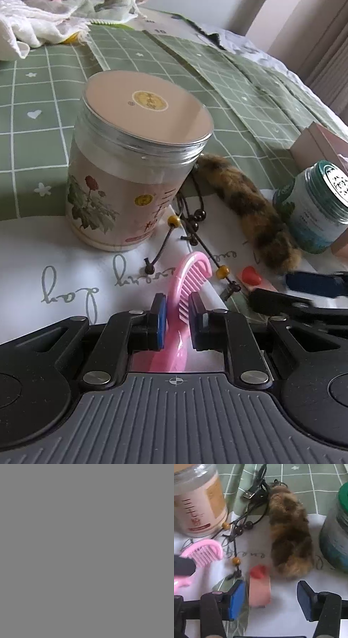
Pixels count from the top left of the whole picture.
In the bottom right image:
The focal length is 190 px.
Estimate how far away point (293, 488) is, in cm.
27.8
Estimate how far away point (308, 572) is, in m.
0.187
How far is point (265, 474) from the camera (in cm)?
30.7
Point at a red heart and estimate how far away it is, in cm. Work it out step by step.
Position in the image: (259, 587)
Edge pixels: (248, 585), (270, 585)
Apparent span = 270 - 248 = 22 px
Actual span ≈ 2.0 cm
Depth = focal length · actual span / apparent span = 190 · 2.0 / 22 = 17.3 cm
